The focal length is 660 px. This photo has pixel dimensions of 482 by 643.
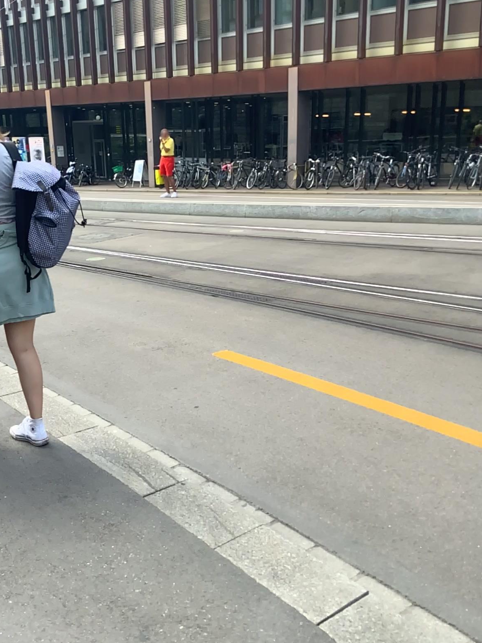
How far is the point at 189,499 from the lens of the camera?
8.83ft

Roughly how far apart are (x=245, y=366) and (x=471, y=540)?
218 cm

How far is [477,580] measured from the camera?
7.57 ft

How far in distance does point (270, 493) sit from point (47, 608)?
1.12m

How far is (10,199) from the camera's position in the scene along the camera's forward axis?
9.61 feet

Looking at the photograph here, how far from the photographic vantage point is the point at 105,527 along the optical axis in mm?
2492

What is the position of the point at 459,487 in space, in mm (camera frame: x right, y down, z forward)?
(942, 716, 2914)

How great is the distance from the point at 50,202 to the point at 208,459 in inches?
55.9

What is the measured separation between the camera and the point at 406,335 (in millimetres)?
4958

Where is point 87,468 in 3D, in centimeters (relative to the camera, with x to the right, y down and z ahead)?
(-68, 65, 293)

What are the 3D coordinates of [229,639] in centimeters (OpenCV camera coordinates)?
(-3, 91, 193)

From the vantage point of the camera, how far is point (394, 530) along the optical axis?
103 inches

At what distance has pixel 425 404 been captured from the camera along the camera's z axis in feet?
12.4

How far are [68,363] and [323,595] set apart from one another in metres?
3.00

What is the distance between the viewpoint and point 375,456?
3191 millimetres

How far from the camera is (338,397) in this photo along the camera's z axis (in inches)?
153
